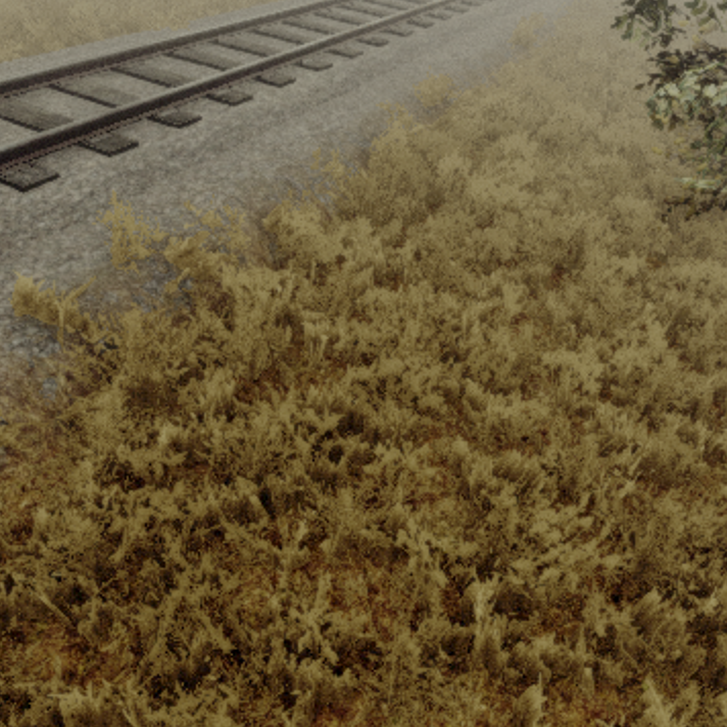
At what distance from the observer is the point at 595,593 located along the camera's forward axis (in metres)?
3.85

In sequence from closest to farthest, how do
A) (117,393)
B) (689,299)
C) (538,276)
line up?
(117,393), (689,299), (538,276)

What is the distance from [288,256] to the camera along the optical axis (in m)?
6.86

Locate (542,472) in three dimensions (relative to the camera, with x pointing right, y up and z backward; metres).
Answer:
(1.26, -0.74, -4.54)

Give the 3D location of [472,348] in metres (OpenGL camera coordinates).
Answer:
(0.97, 0.15, -5.67)

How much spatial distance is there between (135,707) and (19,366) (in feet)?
8.47

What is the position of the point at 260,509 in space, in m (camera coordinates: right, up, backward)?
(-0.63, -0.90, -4.33)

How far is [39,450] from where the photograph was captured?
4799 mm

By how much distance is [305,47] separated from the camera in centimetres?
997

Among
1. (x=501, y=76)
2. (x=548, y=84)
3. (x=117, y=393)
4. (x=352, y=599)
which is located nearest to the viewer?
(x=352, y=599)

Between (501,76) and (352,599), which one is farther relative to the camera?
(501,76)

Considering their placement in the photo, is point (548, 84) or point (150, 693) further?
point (548, 84)

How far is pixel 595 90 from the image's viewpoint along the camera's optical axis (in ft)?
36.7

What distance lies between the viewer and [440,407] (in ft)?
17.3

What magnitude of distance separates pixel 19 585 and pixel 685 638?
3623 millimetres

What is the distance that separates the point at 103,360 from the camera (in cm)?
529

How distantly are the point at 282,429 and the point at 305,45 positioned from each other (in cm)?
777

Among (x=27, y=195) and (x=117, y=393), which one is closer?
(x=117, y=393)

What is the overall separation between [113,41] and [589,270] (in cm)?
863

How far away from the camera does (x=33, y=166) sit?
21.5 ft

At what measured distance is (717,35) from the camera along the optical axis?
15.6m

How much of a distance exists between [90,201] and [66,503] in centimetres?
333

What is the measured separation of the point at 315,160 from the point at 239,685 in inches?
234
